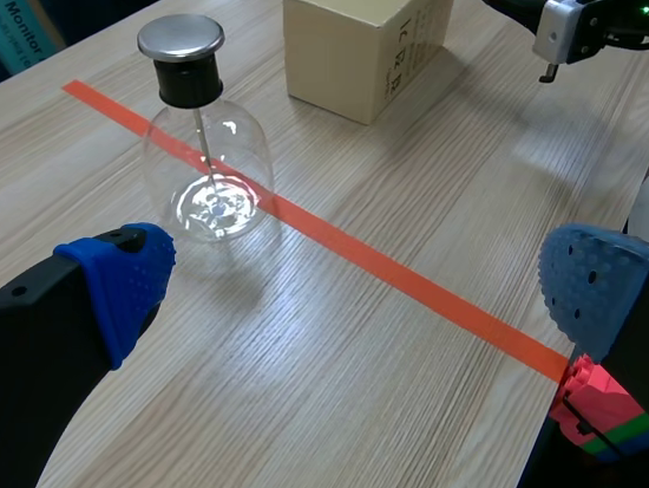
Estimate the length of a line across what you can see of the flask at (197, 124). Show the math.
Actual span: about 15.7 cm
Edge pixels: (173, 15), (223, 240)
Apparent span = sqrt((223 - 173)^2 + (240 - 15)^2) = 230 px
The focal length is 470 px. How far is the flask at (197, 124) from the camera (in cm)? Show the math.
Distance = focal length * actual span / apparent span = 470 * 15.7 / 230 = 32.1 cm
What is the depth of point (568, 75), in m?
0.497
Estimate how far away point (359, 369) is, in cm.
29.9
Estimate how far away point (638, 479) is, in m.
0.261
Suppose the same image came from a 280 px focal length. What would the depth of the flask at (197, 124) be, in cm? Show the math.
Distance = focal length * actual span / apparent span = 280 * 15.7 / 230 = 19.1 cm
